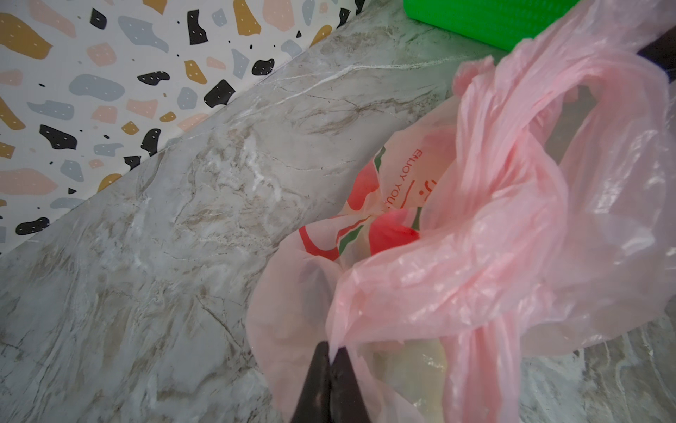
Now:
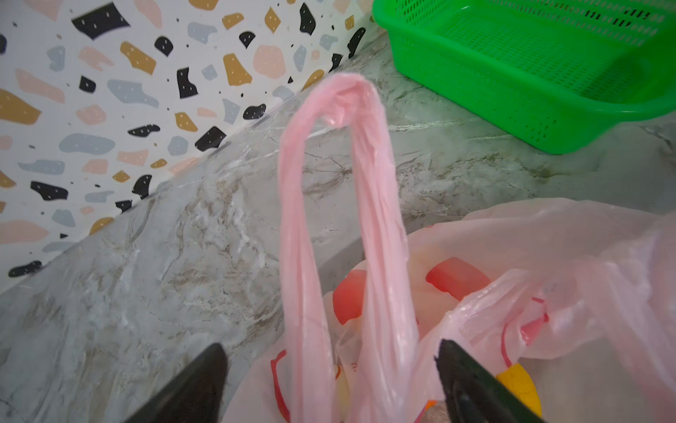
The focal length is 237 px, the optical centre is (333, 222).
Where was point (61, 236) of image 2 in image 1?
[69, 191]
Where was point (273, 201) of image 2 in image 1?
[287, 142]
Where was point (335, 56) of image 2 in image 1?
[342, 11]
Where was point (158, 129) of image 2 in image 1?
[168, 77]
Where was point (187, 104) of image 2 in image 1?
[196, 52]
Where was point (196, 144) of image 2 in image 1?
[205, 98]
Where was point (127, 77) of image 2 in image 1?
[138, 15]
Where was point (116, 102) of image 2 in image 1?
[126, 42]
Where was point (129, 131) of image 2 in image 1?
[139, 77]
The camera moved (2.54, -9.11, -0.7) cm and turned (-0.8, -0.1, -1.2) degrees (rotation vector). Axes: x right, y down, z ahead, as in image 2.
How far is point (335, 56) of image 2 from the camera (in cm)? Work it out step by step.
In image 1: (342, 11)
Lens distortion: small, but non-square pixels can throw off triangulation
Depth ≈ 48.7 cm
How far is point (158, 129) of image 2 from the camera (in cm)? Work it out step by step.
In image 1: (168, 77)
Lens distortion: small, but non-square pixels can throw off triangulation
Depth ≈ 40.4 cm
